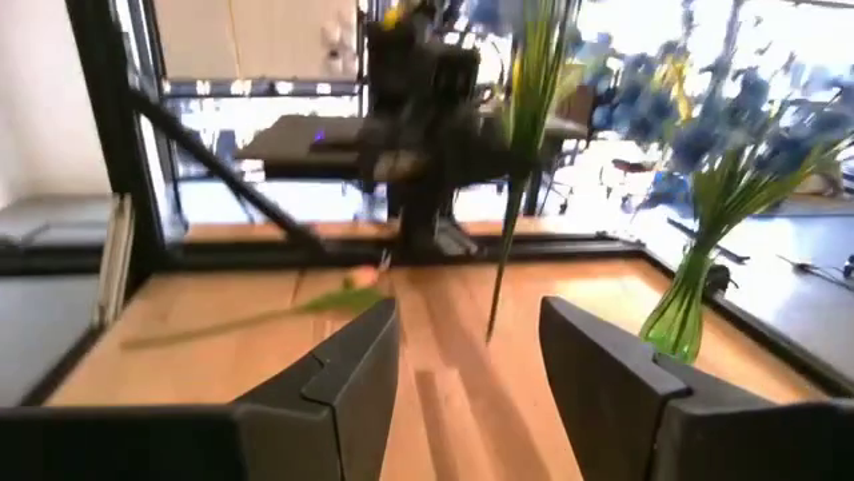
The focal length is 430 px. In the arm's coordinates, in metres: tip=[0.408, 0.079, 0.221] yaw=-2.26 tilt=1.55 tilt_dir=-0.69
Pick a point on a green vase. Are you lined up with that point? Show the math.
Green vase: pixel (671, 329)
Going straight down, the gripper lands: below the image
Gap right in the image ≈ 0.252 m
Gap up in the image ≈ 0.297 m
Image right, in the arm's axes = (cos(yaw), sin(yaw)) = (cos(-2.26), sin(-2.26)) = (-0.636, -0.772)
Image up, in the arm's axes = (-sin(yaw), cos(yaw)) = (0.772, -0.636)
Move = gap right * image right + gap up * image up = 0.252 * (-0.636, -0.772) + 0.297 * (0.772, -0.636) = (0.069, -0.383) m
Goal = tip + move = (0.408, 0.079) + (0.069, -0.383) = (0.477, -0.304) m
Length of the move = sqrt(0.069^2 + (-0.383)^2) = 0.389 m
Lined up (within 0.02 m)? 0.389 >= 0.02, so no
